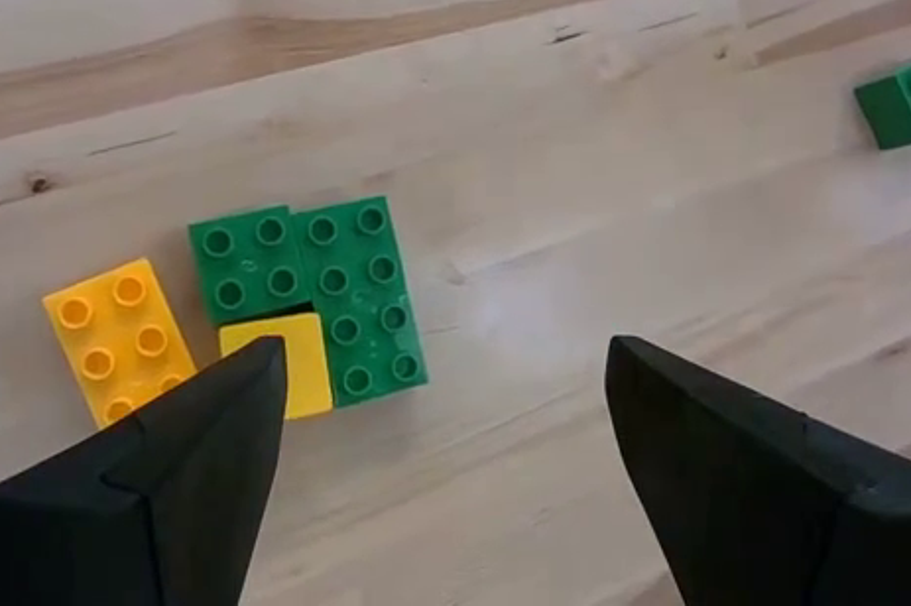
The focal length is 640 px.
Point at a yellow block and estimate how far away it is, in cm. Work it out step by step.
Position in the image: (119, 333)
Opposite edges: (69, 364), (171, 318)
Size in pixels = sqrt((171 - 69)^2 + (364 - 318)^2) = 112 px
Real size ≈ 3.2 cm
Distance from the camera = focal length * real size / size in pixels = 640 * 3.2 / 112 = 18.3 cm
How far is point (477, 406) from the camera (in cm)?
23.6
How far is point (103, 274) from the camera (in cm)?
19.0
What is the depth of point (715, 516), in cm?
7.7
